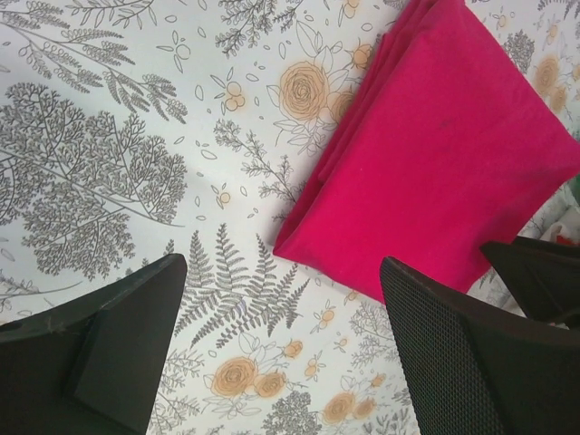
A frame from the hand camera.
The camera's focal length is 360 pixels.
From the viewpoint of this photo, the point at (102, 173) is 21 cm away.
The estimated depth of the point at (366, 46) from the camera is 26 cm.
The camera sees the point at (404, 66) at a depth of 24 cm.
The point at (102, 173) and the point at (307, 215) sit about 13 cm from each other.
